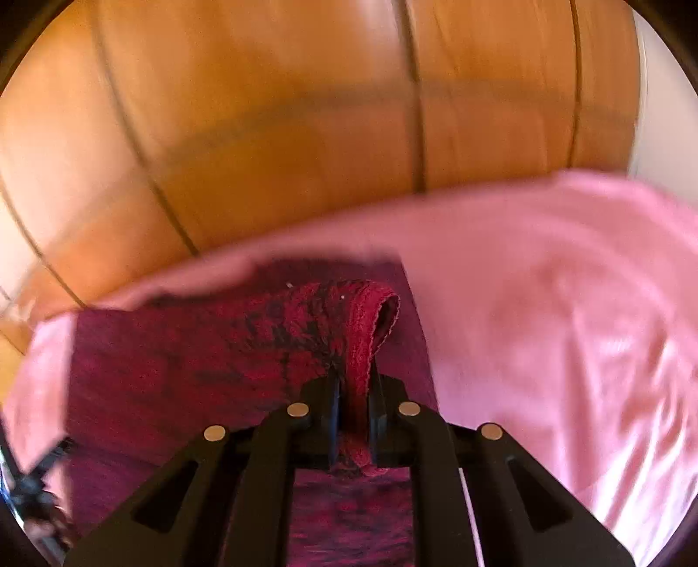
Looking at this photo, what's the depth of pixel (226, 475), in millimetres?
53
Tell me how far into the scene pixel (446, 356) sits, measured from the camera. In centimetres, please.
18.8
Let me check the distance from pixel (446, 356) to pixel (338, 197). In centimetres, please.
25.2
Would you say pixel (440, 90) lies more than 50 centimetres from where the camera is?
No
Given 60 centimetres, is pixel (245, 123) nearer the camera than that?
Yes
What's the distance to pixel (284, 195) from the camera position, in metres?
0.328
